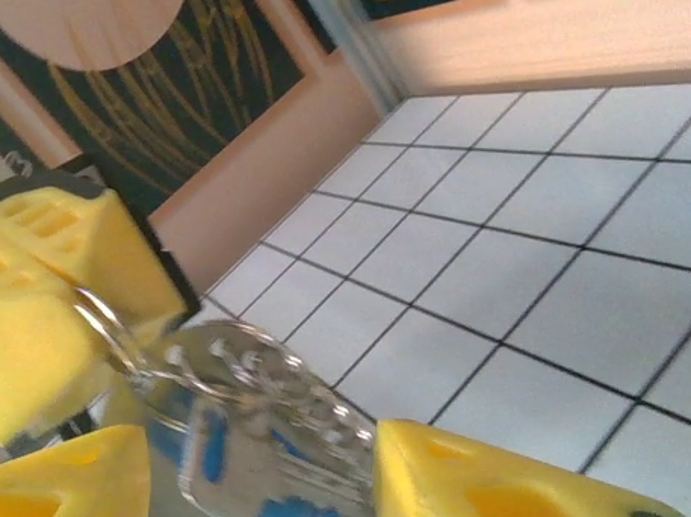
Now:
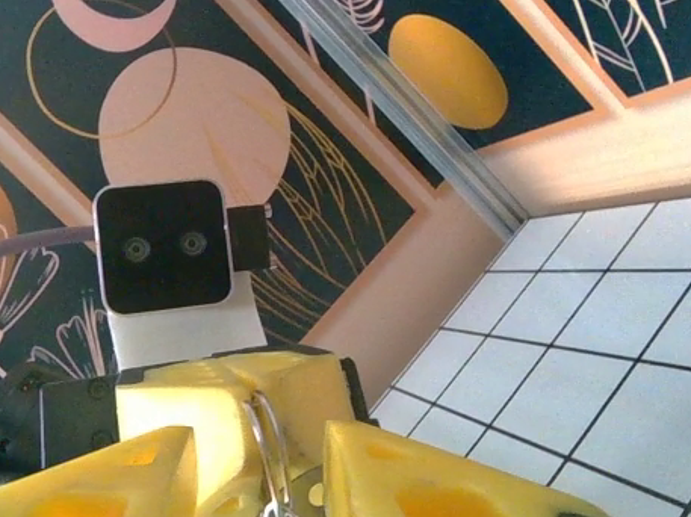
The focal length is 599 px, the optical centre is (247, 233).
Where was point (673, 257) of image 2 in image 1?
[529, 141]
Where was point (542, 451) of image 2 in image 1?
[389, 299]
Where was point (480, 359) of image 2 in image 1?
[346, 220]
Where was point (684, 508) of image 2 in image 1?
[496, 343]
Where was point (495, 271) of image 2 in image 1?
[370, 143]
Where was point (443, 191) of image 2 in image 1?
[334, 59]
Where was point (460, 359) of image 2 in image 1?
[327, 219]
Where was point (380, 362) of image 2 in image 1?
[251, 218]
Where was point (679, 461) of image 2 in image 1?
[500, 308]
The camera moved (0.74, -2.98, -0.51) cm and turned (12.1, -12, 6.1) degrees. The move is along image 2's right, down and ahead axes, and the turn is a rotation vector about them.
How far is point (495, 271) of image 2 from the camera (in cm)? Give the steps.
Same point in image 1: (370, 143)
Lens distortion: small
With the camera's turn undone = (370, 143) rotated by (-12.1, 12, -6.1) degrees = (502, 248)
Parallax in y = 248 − 271 = -23 px
Pixels from centre = 248 − 233 = 15 px
Depth = (focal length × move down − pixels from centre × move ahead) / parallax = (599 × (-2.98) − 15 × (-0.51)) / (-23) = (-1785.02 − (-7.65)) / (-23) = -1777.37 / (-23) = 77.3 cm
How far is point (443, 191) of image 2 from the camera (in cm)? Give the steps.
Same point in image 1: (334, 59)
Lens distortion: small
With the camera's turn undone = (334, 59) rotated by (-12.1, 12, -6.1) degrees = (449, 170)
Parallax in y = 170 − 191 = -21 px
Pixels from centre = 170 − 233 = -63 px
Depth = (focal length × move down − pixels from centre × move ahead) / parallax = (599 × (-2.98) − (-63) × (-0.51)) / (-21) = (-1785.02 − 32.13) / (-21) = -1817.15 / (-21) = 86.5 cm
